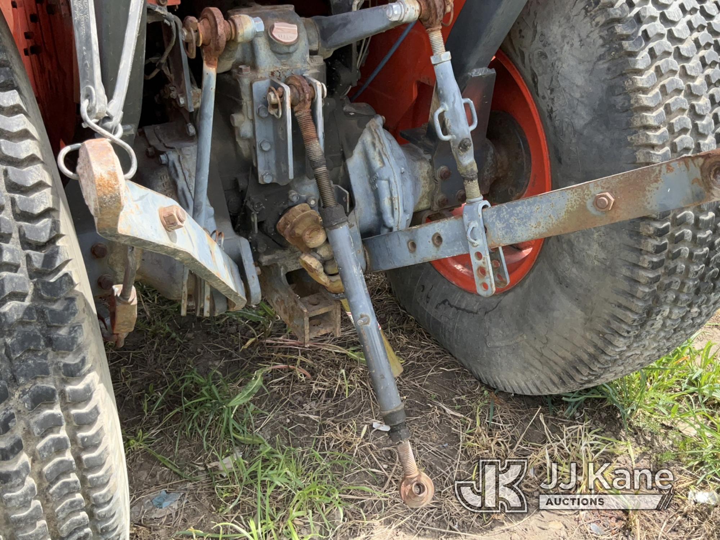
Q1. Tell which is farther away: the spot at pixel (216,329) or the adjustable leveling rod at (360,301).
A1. spot at pixel (216,329)

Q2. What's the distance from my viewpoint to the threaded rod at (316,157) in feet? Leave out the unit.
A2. 5.6

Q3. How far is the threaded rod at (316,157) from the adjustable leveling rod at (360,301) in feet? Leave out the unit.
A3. 0.8

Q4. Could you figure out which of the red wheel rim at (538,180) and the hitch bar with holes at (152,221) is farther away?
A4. red wheel rim

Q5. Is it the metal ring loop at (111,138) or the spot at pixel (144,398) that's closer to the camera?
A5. metal ring loop at (111,138)

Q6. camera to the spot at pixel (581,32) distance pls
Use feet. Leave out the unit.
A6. 5.7

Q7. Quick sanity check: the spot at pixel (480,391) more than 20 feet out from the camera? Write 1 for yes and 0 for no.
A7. 0

